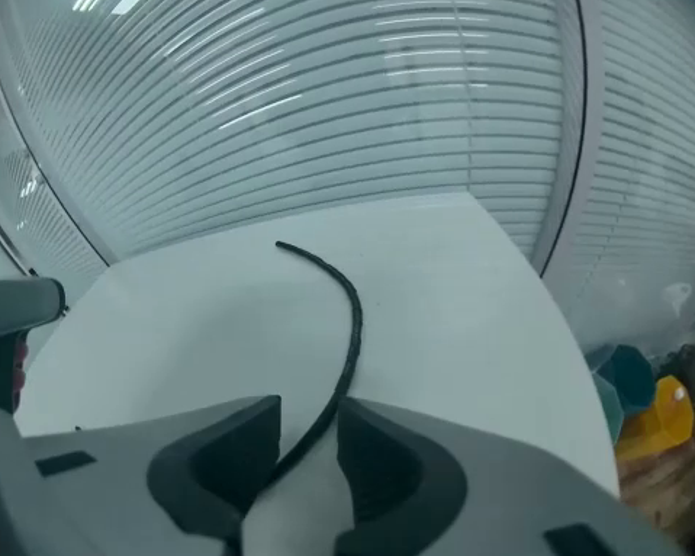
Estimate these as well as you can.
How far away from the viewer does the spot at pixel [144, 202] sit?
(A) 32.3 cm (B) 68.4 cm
A
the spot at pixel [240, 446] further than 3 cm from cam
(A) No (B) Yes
B
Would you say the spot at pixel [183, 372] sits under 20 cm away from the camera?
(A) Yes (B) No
A
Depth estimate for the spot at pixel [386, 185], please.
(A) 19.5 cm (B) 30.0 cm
B
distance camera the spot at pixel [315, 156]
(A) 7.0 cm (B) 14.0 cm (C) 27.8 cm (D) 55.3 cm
C
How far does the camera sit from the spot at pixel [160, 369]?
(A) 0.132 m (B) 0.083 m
A
